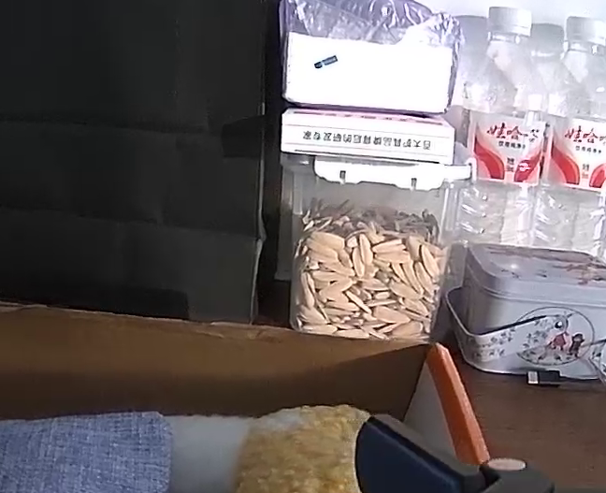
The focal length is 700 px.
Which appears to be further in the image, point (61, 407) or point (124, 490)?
point (61, 407)

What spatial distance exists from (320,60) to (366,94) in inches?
1.29

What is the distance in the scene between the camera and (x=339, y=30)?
1.263ft

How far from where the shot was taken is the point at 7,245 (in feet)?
1.54

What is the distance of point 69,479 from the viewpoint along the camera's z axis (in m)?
0.20

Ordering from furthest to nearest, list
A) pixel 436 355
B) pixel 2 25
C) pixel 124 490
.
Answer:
pixel 2 25 > pixel 436 355 > pixel 124 490

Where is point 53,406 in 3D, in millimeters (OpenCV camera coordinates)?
(-112, 74, 298)

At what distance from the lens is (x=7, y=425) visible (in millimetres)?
226

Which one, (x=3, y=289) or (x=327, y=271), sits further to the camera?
(x=3, y=289)

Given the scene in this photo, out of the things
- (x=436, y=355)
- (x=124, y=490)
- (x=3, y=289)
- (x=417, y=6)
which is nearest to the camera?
(x=124, y=490)

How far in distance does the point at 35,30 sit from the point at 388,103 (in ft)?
0.79

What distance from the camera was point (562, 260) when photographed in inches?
18.20

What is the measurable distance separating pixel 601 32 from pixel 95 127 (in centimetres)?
37.5

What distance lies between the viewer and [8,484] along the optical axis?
0.19m

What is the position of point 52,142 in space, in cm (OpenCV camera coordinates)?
(-16.9, -7.2, 44.9)

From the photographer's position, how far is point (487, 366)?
0.43 meters

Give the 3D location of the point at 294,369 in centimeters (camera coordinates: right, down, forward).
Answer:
(-0.3, 5.1, 29.2)

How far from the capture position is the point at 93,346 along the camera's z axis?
0.954 ft

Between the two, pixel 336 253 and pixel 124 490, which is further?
pixel 336 253

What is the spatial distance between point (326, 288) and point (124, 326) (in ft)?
0.59

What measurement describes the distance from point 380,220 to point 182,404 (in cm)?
19.4

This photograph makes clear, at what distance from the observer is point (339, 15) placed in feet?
1.25

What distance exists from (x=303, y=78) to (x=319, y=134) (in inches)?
1.43
